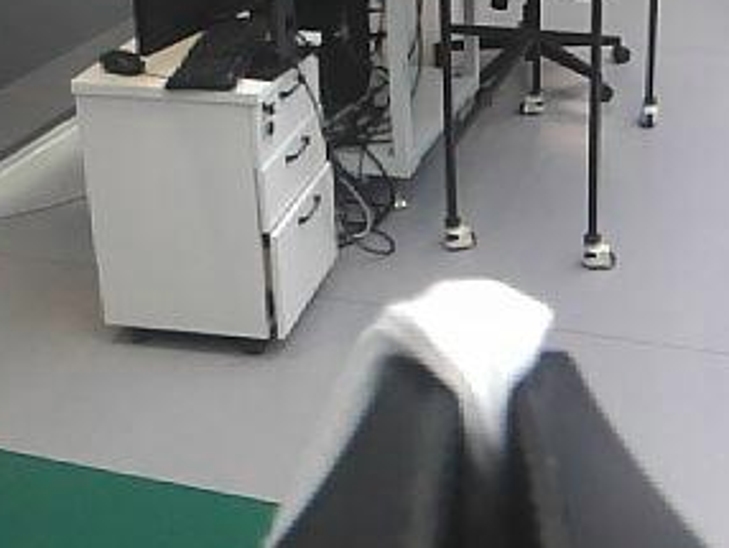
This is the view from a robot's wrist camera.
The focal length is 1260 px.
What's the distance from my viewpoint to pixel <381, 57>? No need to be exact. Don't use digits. Three hundred nineteen centimetres.
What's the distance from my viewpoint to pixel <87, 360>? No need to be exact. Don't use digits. Two hundred sixty-six centimetres.
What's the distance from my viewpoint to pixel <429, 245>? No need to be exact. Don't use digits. Two hundred ninety-nine centimetres.
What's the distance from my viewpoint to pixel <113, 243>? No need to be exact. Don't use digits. Two hundred sixty-five centimetres.
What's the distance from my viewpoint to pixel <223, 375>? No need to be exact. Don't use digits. Two hundred fifty-seven centimetres.
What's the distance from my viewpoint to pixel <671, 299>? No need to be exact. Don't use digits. Two hundred seventy centimetres.
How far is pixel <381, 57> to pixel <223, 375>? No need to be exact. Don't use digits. One hundred two centimetres.
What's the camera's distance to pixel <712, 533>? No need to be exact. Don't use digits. Two hundred six centimetres.
